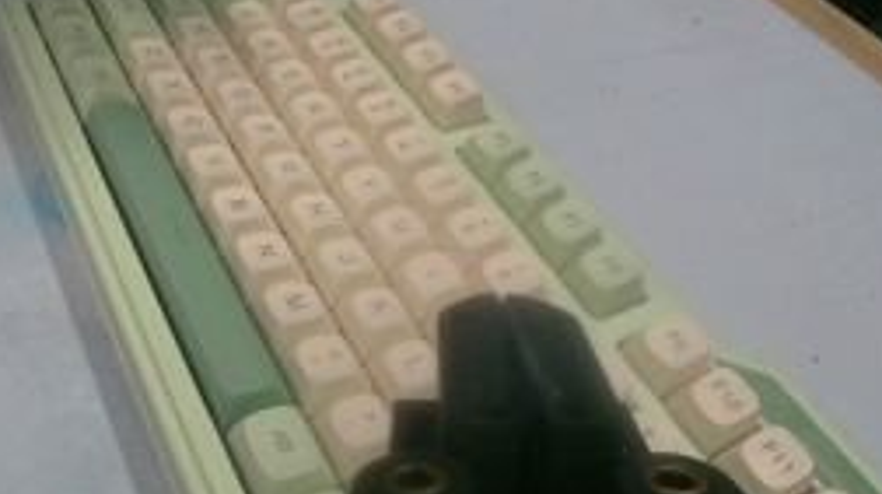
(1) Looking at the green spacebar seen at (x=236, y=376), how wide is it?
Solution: about 0.017m
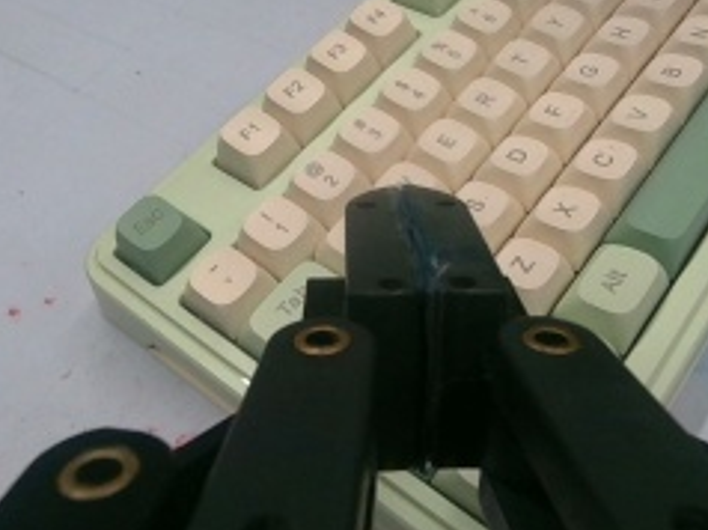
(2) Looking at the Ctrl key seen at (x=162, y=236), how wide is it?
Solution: about 0.020m
